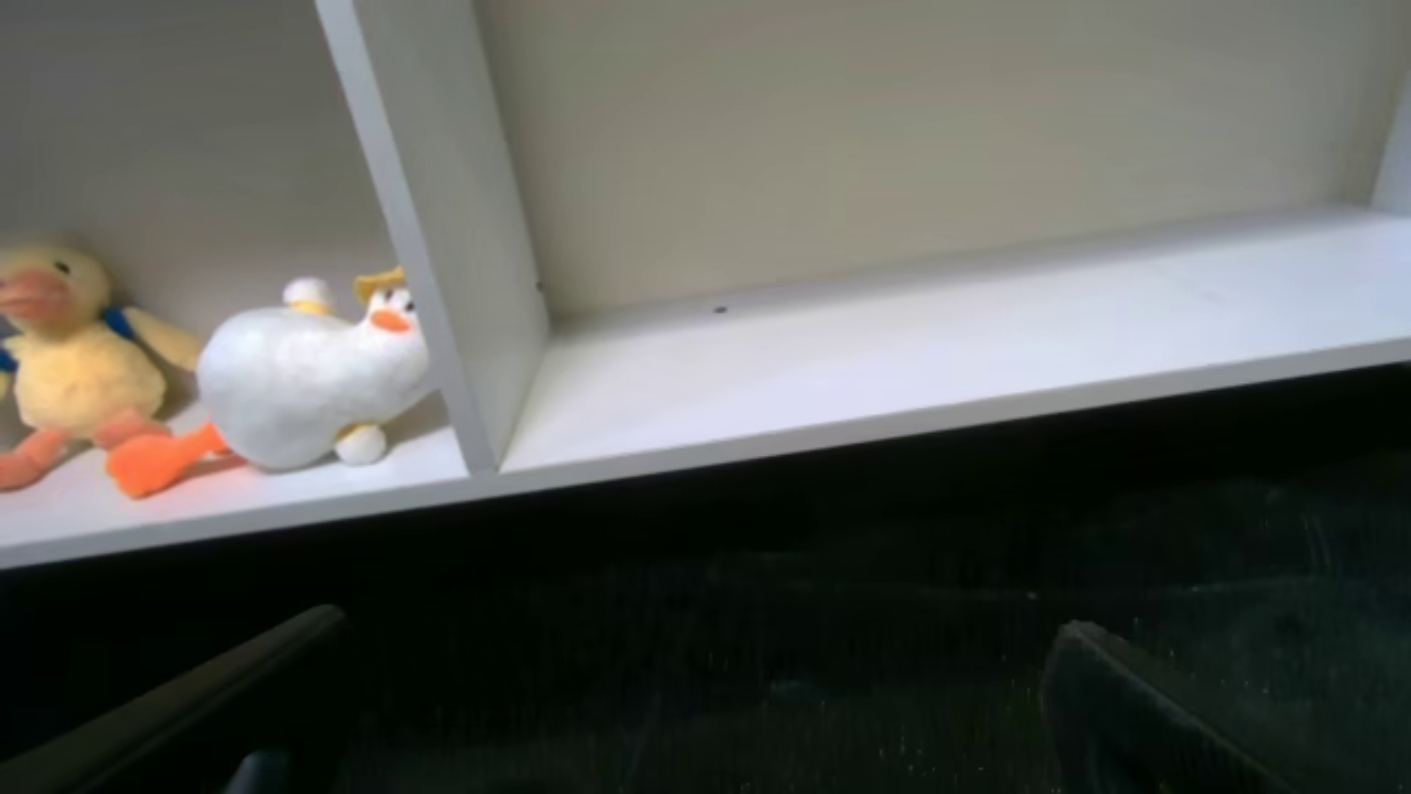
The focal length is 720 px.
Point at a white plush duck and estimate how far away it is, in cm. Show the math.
Location: (311, 376)
Edges: (253, 313), (276, 467)
Size in the image = √((276 - 253)² + (467 - 313)²) = 156 px
Physical size ≈ 7.5 cm
Depth = focal length × physical size / size in the image = 720 × 7.5 / 156 = 34.6 cm
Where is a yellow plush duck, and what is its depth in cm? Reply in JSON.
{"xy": [91, 384], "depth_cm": 39.4}
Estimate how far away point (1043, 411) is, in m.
0.318
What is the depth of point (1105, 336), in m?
0.351
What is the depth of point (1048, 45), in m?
0.433
